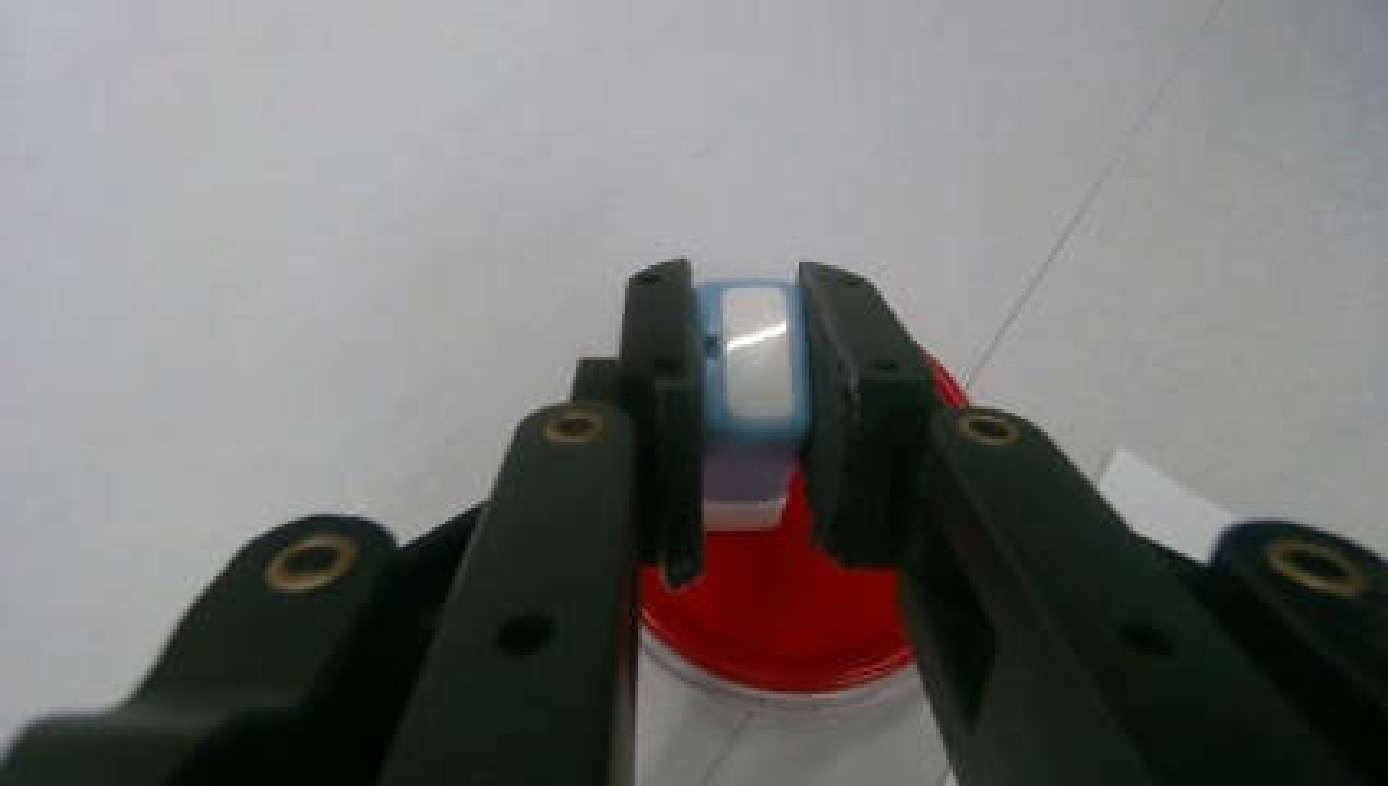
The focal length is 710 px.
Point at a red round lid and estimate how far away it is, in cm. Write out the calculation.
Position in the image: (784, 623)
Opposite edges: (728, 532), (830, 692)
Size in the image = sqrt((830 - 728)^2 + (692 - 532)^2) = 190 px
Actual size: about 3.2 cm
Depth = focal length * actual size / size in the image = 710 * 3.2 / 190 = 12.0 cm
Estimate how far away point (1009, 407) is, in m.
0.15
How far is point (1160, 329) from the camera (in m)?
0.16
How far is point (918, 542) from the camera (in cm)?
8.2
